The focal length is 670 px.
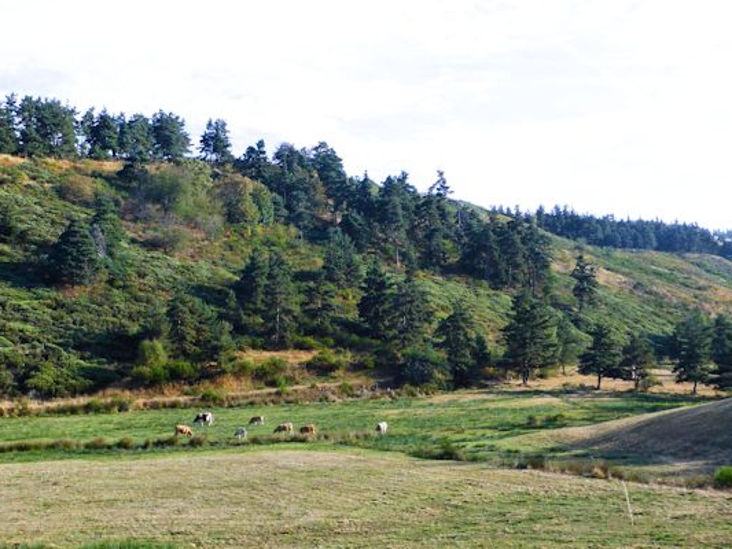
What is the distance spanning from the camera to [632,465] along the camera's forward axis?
30.5 meters

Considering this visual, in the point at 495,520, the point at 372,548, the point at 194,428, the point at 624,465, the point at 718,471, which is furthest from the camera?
the point at 194,428

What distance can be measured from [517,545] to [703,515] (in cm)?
686

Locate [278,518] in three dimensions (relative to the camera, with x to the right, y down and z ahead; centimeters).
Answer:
(-266, 743, 2046)

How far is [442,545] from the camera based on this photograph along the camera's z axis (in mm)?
16600

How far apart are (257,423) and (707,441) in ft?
100

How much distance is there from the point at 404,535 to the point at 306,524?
3.17m

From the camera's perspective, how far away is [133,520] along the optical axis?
20.2 meters

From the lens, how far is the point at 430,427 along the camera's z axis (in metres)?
47.6

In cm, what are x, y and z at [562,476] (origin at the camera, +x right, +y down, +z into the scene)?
(824, 850, 2746)

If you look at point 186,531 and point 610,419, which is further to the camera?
point 610,419

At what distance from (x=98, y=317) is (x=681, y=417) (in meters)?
59.9

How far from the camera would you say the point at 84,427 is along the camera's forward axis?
48.3 m

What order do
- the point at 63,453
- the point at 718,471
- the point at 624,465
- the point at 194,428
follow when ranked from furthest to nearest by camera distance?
the point at 194,428, the point at 63,453, the point at 624,465, the point at 718,471

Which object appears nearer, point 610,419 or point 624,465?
point 624,465

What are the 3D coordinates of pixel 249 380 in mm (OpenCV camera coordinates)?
(-12124, 11132, 70360)

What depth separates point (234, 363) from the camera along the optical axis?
71.3 m

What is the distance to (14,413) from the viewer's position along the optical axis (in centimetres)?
5527

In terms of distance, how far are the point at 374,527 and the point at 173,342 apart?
55825 millimetres

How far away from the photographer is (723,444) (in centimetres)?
3283

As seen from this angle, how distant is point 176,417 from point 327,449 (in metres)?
21.8

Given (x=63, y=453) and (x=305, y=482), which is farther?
(x=63, y=453)

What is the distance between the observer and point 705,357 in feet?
246
